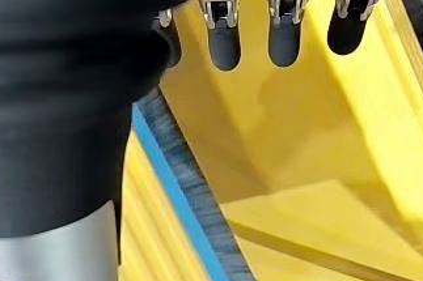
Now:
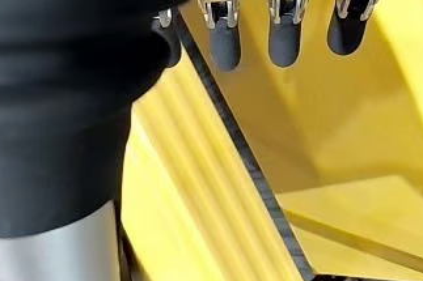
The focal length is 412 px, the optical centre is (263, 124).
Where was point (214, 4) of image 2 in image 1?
on the gripper
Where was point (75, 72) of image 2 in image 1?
on the gripper
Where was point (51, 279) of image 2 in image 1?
on the gripper
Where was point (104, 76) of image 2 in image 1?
on the gripper
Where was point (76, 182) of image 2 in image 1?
on the gripper
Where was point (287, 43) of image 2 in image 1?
on the gripper
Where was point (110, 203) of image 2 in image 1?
on the gripper
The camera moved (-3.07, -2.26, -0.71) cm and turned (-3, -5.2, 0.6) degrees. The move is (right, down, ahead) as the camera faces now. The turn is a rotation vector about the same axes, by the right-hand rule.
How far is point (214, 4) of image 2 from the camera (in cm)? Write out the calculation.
Same point in image 1: it moves with the camera, so can't triangulate
Estimated depth ≈ 15.3 cm
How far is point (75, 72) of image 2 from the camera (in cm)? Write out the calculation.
Same point in image 1: it moves with the camera, so can't triangulate
Estimated depth ≈ 5.2 cm
